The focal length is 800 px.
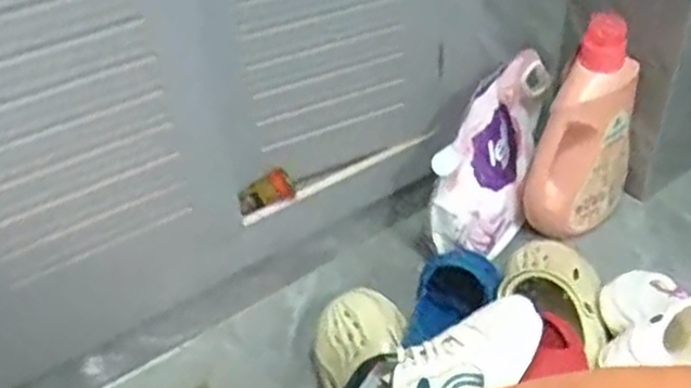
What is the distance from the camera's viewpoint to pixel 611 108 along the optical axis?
3.572 feet

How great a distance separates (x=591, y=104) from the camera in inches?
41.81

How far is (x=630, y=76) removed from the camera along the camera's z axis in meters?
1.113

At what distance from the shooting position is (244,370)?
101.9cm

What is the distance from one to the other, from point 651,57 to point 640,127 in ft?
0.353

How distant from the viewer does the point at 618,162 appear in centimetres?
115.1

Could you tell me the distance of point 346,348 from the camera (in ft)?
3.119

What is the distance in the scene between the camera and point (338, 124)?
1093 millimetres

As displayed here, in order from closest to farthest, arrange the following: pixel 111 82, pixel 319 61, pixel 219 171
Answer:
pixel 111 82 < pixel 219 171 < pixel 319 61

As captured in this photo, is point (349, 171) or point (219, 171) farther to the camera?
point (349, 171)

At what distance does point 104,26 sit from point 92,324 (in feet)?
1.159

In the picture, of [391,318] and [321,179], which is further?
[321,179]

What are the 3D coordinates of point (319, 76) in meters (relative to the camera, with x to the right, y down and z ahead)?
(-0.031, -0.153, 1.073)

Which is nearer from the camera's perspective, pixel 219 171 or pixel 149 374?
pixel 219 171

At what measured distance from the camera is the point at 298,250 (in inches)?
44.12

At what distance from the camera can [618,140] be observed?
1.121 meters

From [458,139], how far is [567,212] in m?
0.203

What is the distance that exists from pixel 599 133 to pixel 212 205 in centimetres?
52.9

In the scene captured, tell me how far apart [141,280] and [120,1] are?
0.334 metres

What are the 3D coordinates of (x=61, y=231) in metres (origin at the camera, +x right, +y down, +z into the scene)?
(-0.291, 0.041, 0.880)

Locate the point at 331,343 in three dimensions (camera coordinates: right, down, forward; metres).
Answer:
(-0.016, 0.182, 0.977)

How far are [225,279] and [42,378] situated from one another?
0.778ft

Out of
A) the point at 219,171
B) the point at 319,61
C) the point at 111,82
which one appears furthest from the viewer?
the point at 319,61
